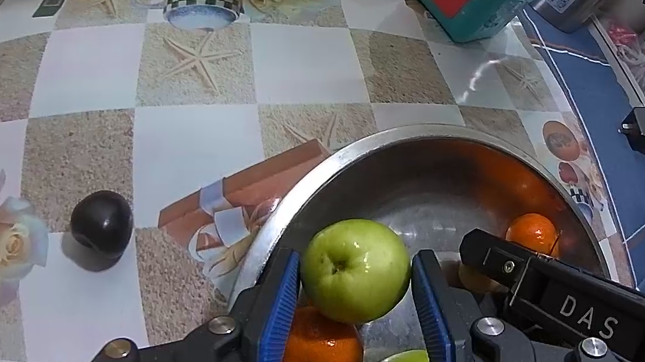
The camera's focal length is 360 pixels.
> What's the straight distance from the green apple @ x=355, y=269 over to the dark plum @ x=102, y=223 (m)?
0.101
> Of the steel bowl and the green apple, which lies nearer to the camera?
green apple
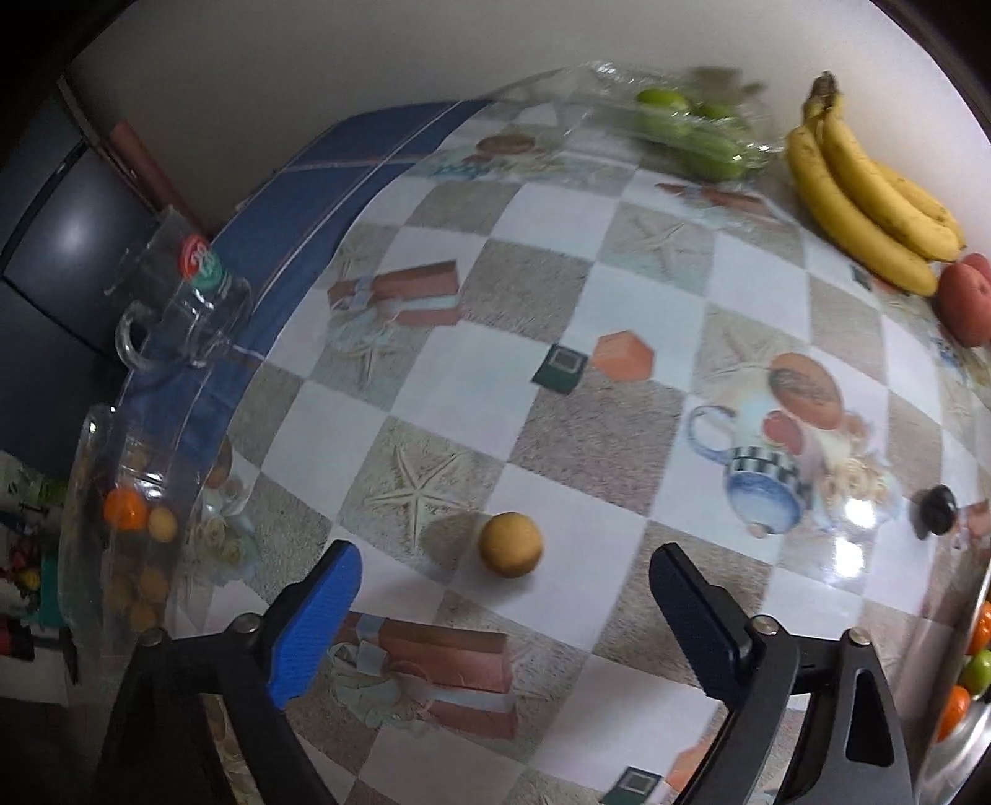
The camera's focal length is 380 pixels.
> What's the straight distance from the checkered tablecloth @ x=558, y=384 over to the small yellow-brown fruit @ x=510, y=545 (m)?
0.080
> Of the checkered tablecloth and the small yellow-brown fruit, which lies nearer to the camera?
small yellow-brown fruit
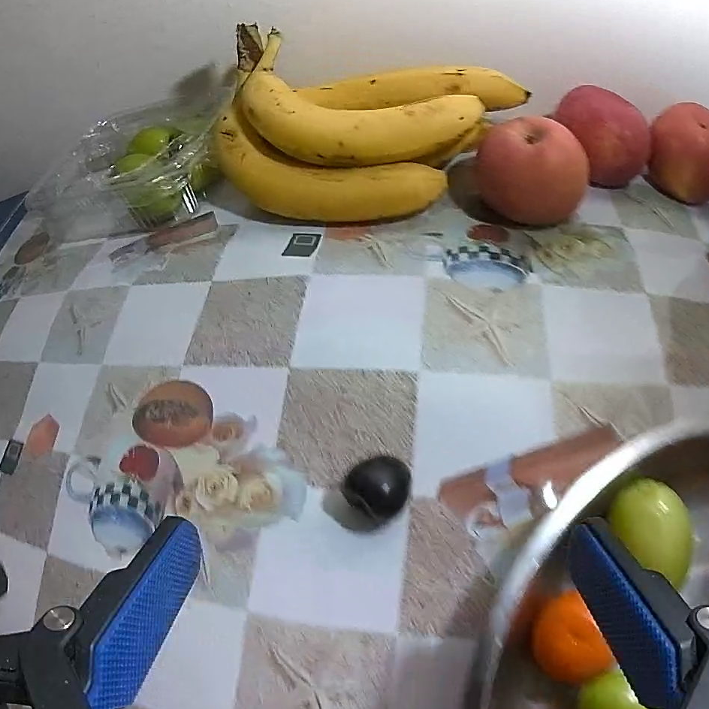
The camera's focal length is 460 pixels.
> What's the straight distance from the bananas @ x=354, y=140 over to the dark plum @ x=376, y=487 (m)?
0.201
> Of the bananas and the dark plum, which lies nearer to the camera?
dark plum
